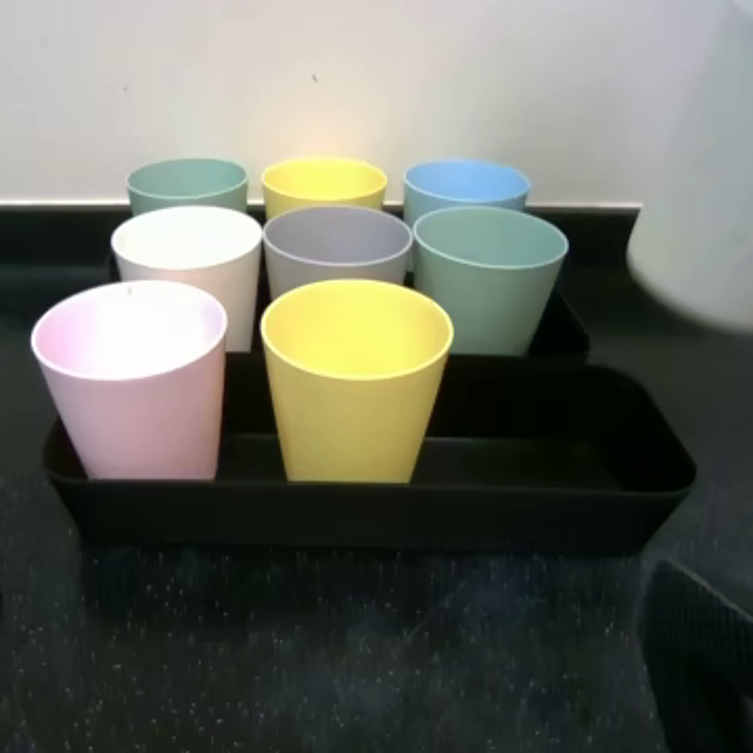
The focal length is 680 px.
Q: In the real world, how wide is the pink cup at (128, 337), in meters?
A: 0.068 m
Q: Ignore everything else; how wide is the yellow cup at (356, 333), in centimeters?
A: 6.4 cm
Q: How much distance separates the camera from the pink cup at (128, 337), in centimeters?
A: 30.8 cm
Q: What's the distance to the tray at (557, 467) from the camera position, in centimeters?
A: 32.7 cm
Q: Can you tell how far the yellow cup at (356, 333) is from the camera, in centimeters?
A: 30.7 cm
